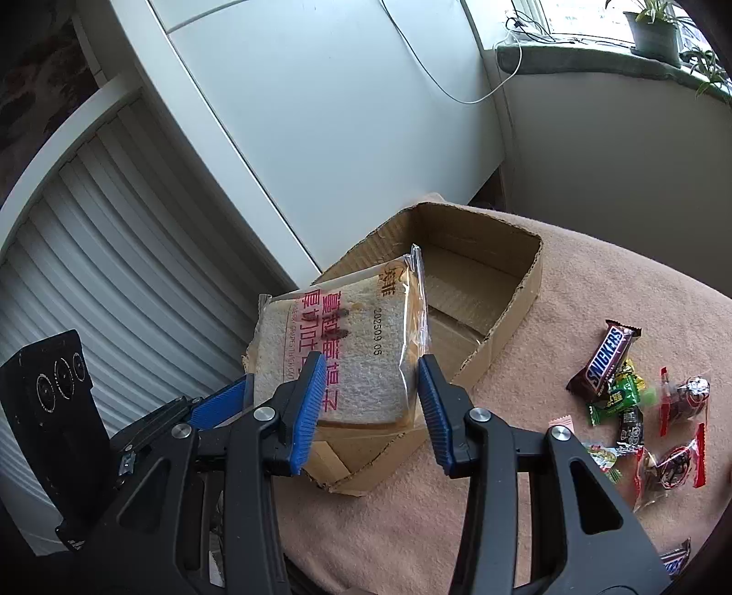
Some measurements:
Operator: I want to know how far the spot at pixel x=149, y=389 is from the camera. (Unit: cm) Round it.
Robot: Roughly 37cm.
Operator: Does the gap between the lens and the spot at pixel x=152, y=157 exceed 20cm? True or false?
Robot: True.
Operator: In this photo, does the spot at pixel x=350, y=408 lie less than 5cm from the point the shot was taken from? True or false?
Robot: False.
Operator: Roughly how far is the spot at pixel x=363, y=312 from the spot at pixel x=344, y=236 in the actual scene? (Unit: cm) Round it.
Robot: About 28cm.
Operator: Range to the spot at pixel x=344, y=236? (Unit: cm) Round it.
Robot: Depth: 40cm.
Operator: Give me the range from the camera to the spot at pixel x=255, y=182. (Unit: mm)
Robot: I'd say 279mm.
